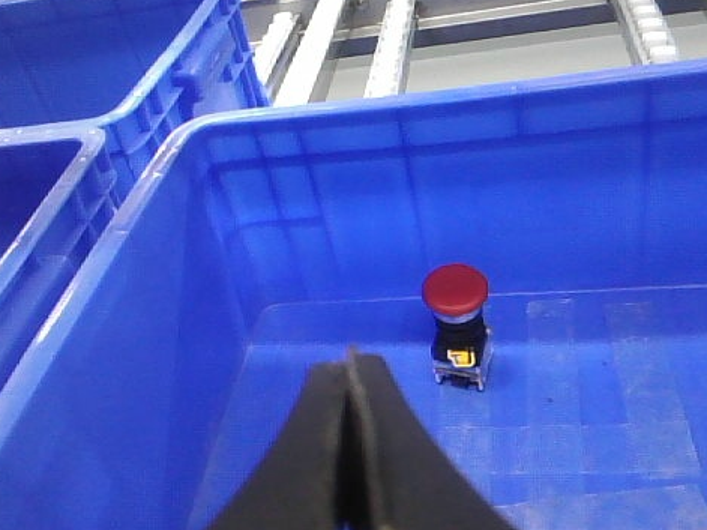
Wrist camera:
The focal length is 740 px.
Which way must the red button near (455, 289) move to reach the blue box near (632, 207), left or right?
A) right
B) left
A)
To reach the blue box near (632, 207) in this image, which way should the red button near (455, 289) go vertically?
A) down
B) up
B)
